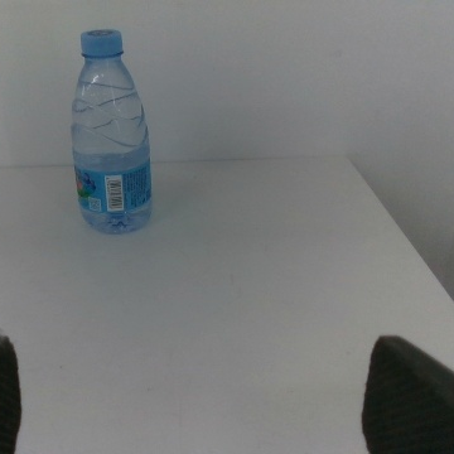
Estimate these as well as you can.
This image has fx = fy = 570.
Input: What is the true length of the bottle, not its size in pixels? Round it.
Output: 7 in
Input: Let me know the depth of the bottle. Round it.
Output: 18 in
